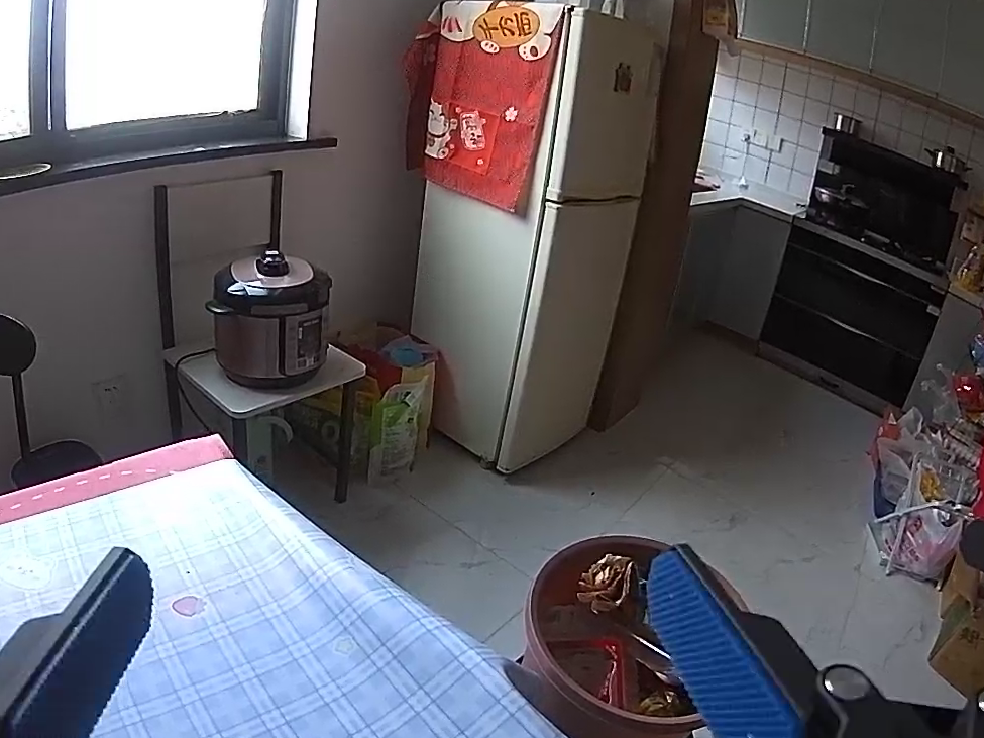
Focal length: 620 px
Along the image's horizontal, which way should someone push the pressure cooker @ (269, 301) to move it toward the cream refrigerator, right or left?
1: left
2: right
2

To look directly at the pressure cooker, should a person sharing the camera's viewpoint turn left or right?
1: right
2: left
2

